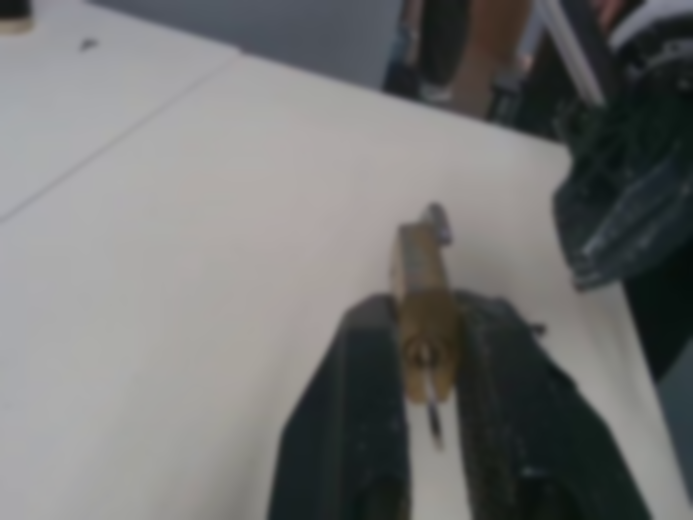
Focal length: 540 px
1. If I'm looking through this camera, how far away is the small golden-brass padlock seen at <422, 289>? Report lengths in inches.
About 4 inches.
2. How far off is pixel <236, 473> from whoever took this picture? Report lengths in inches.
About 9 inches.
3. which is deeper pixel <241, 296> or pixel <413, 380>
Pixel <241, 296>.
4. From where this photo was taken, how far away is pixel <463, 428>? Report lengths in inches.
About 3 inches.
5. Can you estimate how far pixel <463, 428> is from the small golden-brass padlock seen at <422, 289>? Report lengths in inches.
About 1 inch.
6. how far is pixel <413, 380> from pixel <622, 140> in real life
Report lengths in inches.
About 4 inches.
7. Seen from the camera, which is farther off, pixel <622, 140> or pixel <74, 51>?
Pixel <74, 51>.
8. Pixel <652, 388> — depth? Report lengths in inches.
About 12 inches.
